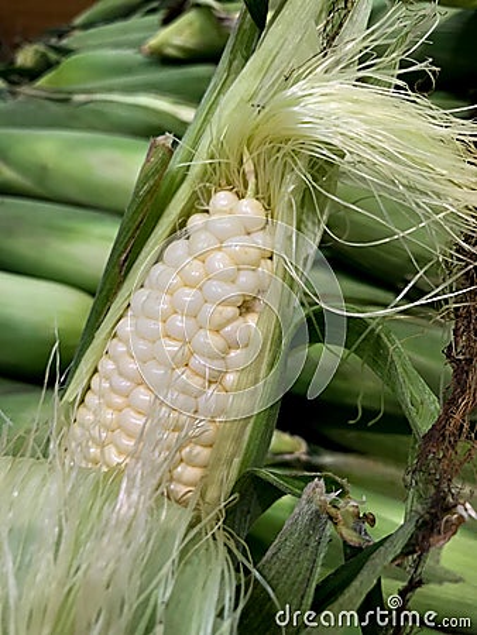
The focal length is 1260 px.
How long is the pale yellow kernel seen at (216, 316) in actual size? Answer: 0.5 inches
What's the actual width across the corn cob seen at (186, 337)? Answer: 1.6 inches
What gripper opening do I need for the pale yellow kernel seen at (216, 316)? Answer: 0.3 inches
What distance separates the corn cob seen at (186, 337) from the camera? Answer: 15.9 inches
